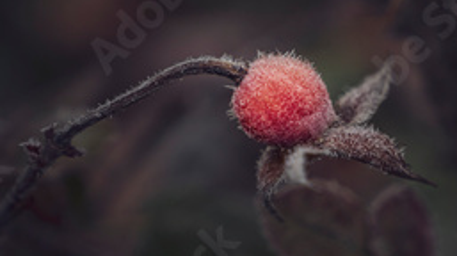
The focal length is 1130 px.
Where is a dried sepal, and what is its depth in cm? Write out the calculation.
Pixel: (367, 150)
Endpoints: (322, 134), (432, 184)
Apparent size = sqrt((432 - 322)^2 + (184 - 134)^2) = 121 px
Actual size ≈ 1.8 cm
Distance from the camera = focal length * actual size / apparent size = 1130 * 1.8 / 121 = 16.8 cm
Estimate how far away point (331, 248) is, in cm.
21.1
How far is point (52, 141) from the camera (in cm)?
17.4
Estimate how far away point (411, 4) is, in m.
0.220
